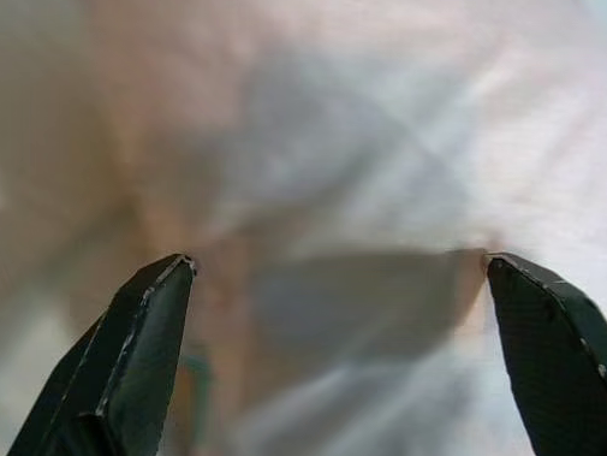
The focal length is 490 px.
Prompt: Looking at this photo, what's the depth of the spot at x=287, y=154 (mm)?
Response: Approximately 102 mm

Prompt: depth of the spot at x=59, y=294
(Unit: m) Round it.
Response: Approximately 0.15 m

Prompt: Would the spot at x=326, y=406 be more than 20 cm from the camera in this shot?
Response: No

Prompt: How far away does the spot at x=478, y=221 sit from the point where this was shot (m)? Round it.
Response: Approximately 0.11 m

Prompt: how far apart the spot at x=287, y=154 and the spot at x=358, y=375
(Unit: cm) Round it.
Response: Approximately 5 cm

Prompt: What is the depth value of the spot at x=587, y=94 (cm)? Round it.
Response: Approximately 14 cm

